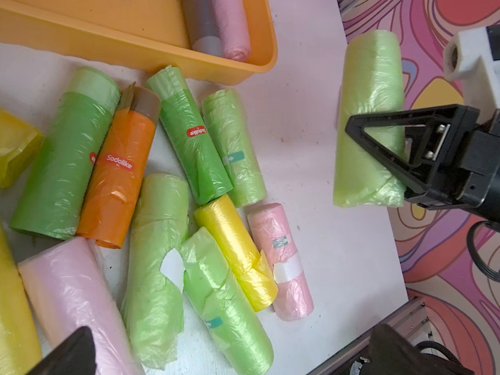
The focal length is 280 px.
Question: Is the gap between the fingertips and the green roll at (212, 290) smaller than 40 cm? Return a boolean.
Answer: true

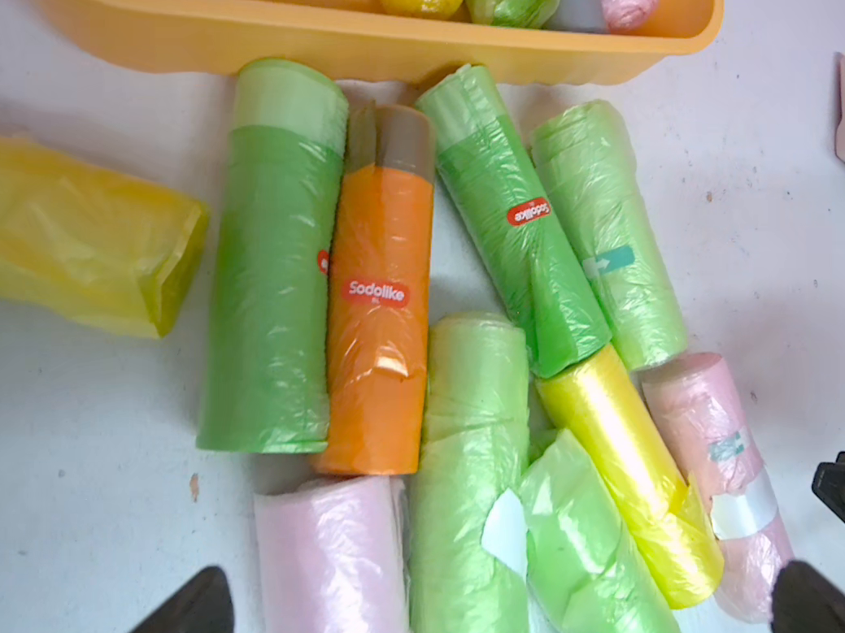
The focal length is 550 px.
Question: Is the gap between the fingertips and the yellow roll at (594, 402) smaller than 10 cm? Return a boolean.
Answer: false

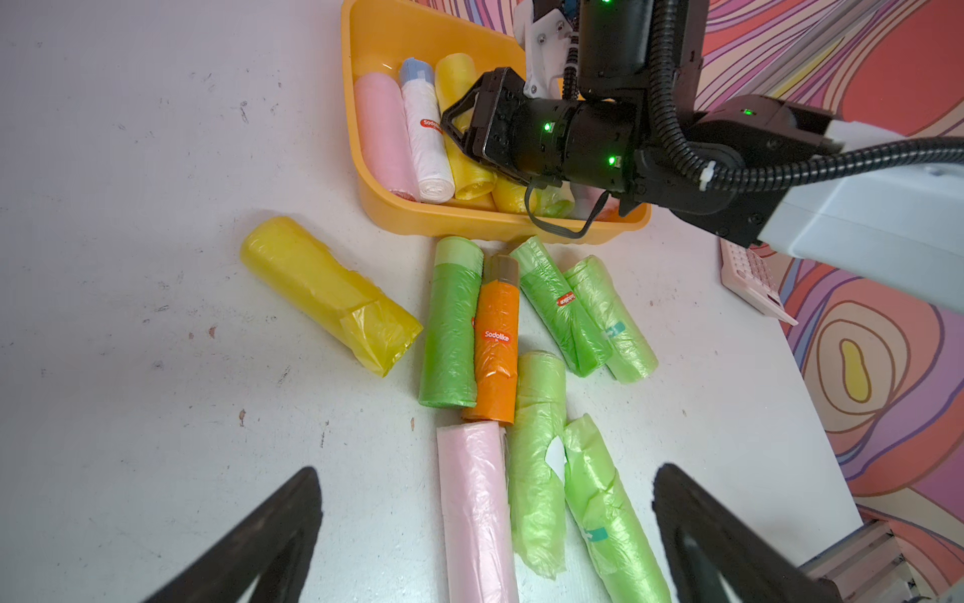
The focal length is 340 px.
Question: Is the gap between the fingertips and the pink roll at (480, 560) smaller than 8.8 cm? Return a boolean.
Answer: false

